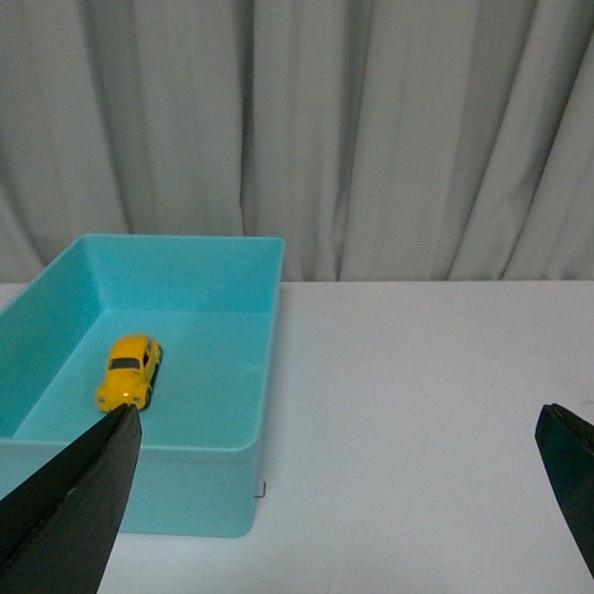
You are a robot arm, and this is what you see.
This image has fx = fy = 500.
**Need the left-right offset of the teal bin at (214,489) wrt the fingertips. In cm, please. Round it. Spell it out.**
Six centimetres to the left

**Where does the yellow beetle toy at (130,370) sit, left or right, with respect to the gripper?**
Left

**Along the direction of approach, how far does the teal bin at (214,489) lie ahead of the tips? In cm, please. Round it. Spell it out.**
Fourteen centimetres

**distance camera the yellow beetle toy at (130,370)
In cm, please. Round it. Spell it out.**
Forty-four centimetres

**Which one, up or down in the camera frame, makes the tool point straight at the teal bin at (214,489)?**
Down

